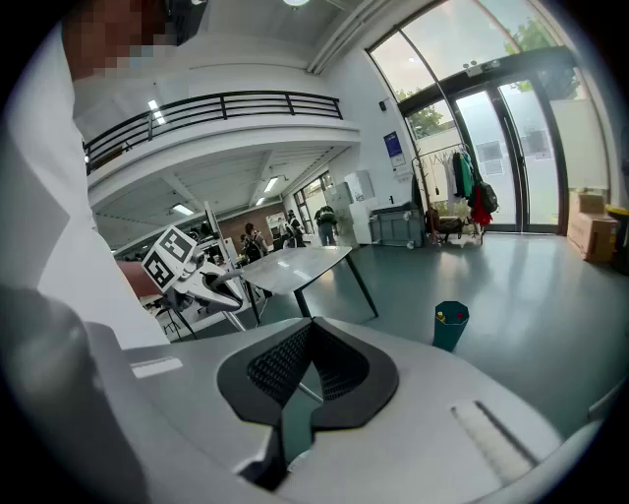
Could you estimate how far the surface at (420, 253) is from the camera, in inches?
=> Roughly 82.5in from the viewpoint.
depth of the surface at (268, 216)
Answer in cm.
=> It's roughly 540.2cm from the lens.
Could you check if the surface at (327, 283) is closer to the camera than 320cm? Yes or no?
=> Yes.
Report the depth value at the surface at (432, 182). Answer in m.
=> The surface at (432, 182) sits about 2.019m away.
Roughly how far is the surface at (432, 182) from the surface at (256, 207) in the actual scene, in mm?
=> Roughly 5268mm.
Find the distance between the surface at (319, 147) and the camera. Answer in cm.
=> Depth: 315.7cm.
